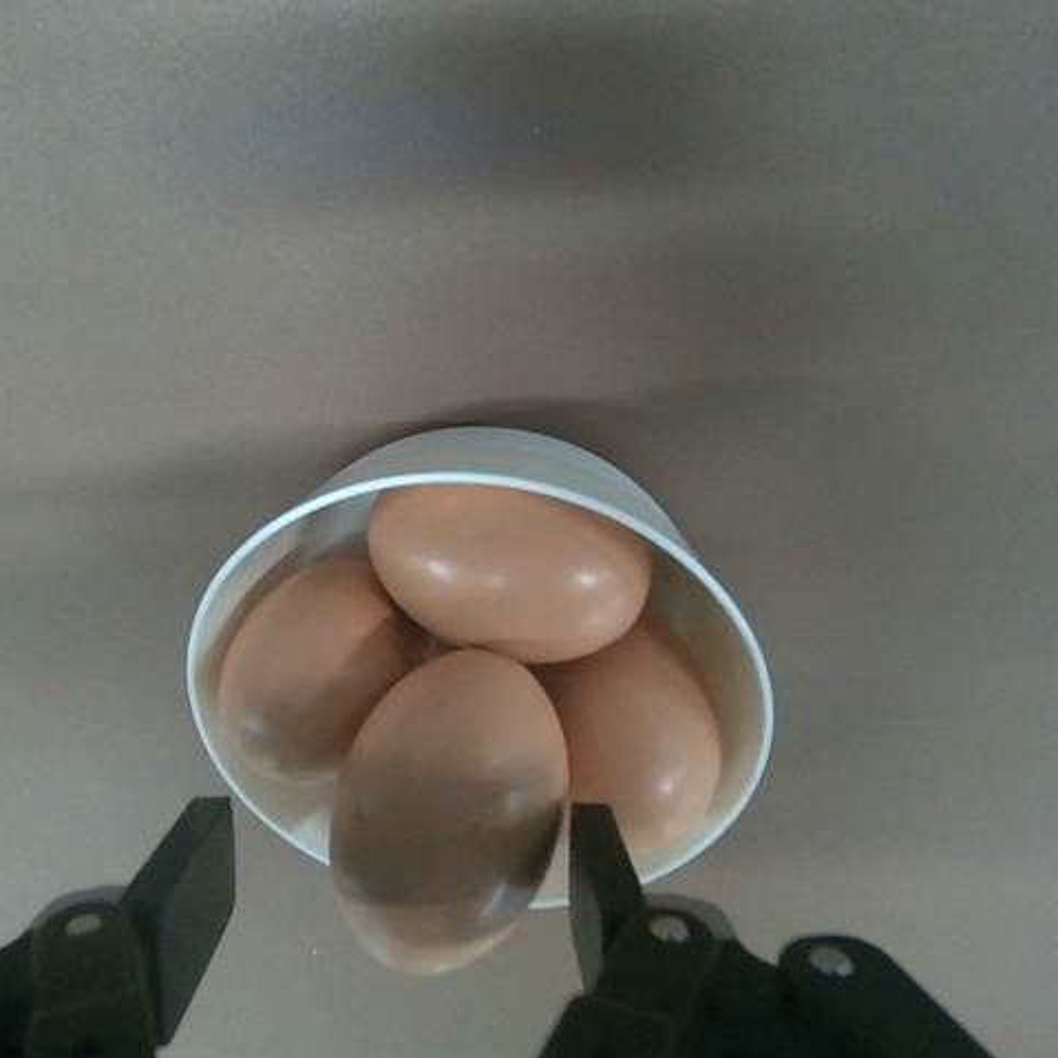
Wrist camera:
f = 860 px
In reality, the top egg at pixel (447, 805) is 0.041 m wide.
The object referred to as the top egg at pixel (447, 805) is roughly 0.059 m long.
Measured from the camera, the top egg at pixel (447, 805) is 0.148 m away.
